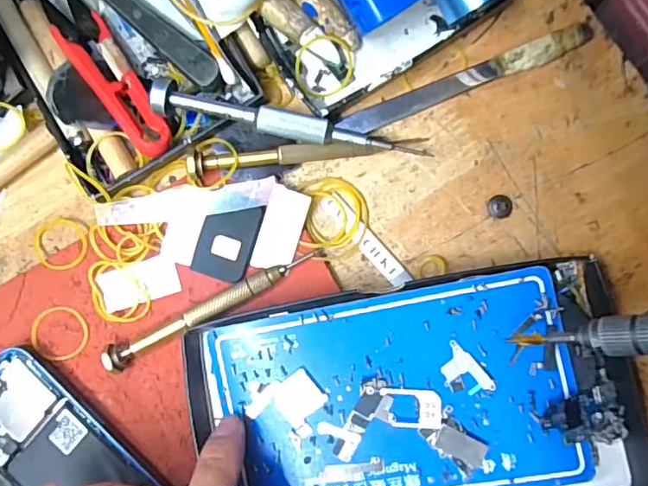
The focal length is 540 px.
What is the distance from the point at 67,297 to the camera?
25.9 cm

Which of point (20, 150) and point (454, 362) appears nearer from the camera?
point (454, 362)

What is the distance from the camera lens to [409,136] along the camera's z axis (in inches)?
10.02

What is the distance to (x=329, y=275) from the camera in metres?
0.249

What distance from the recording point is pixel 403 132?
255 millimetres

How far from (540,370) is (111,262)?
199mm

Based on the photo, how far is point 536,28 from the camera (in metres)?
0.251

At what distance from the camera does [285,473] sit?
0.239 m

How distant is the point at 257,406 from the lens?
0.785 feet

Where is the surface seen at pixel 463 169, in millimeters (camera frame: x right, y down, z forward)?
(65, -34, 253)

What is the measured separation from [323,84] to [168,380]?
0.159 m

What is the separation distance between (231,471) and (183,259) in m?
0.096

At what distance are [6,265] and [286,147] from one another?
156 mm

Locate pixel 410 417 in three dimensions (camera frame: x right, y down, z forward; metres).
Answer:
(0.037, 0.074, 0.233)

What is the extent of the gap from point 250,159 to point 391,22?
9.4 cm

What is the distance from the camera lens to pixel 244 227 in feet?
0.817

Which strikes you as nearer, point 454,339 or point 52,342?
point 454,339

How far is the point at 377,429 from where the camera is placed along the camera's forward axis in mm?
235

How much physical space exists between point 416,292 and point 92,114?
0.170m

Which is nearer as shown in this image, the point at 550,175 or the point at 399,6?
the point at 399,6

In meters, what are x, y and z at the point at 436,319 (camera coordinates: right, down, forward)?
(0.048, 0.032, 0.232)
